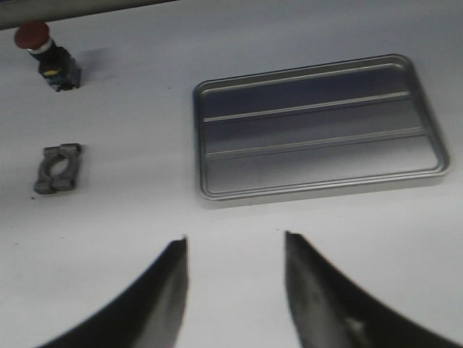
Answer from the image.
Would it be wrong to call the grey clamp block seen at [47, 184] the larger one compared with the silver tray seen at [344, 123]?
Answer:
yes
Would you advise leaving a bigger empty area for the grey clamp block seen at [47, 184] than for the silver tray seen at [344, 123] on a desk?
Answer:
no
